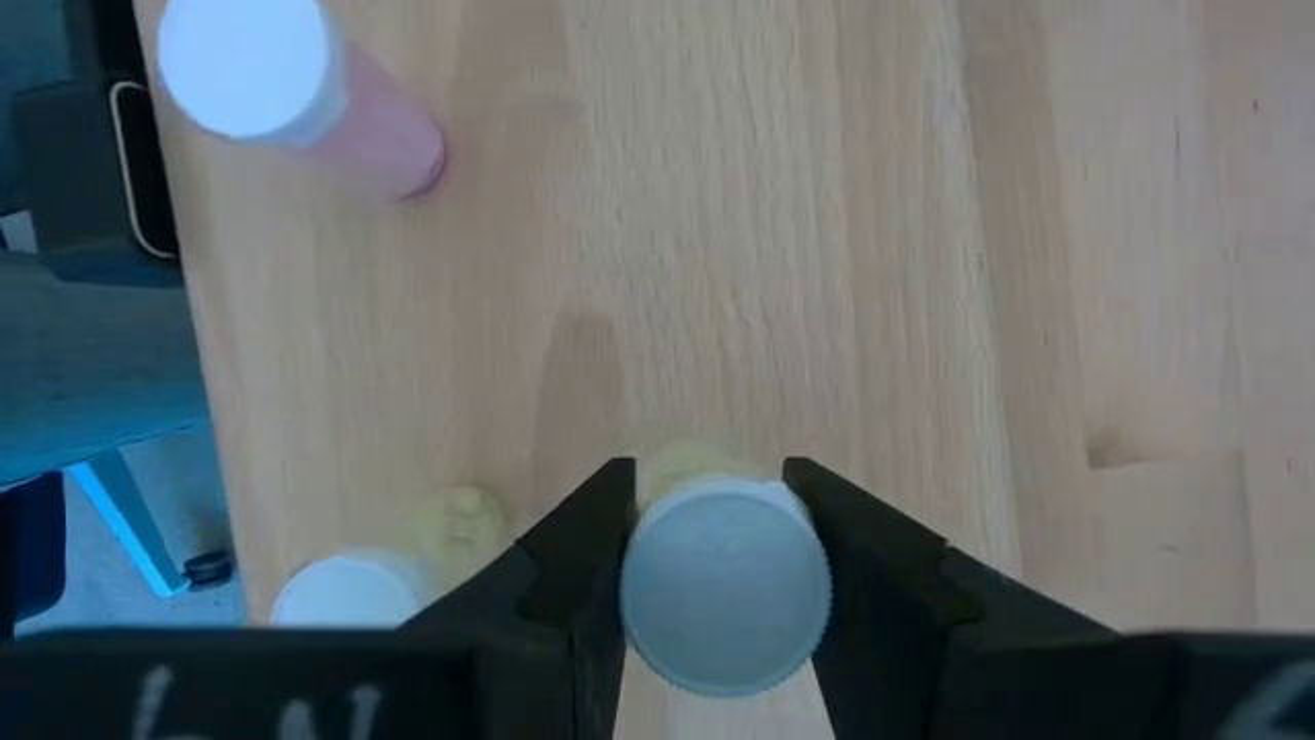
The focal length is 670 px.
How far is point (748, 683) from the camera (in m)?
0.080
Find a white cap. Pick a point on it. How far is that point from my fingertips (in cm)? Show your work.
Where the fingertips would meet: at (724, 478), depth ≈ 10.9 cm
White cap: at (724, 572), depth ≈ 8.0 cm
Ahead = object depth - fingertip depth = 8.0 - 10.9 = -2.9 cm
Right of the fingertips ≈ -0.3 cm
Down from the fingertips ≈ 0.7 cm
Distance = √(ahead² + right² + down²) = √((-2.9)² + (-0.3)² + 0.7²) = 3.0 cm
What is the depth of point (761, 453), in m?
0.165
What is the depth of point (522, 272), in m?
0.165
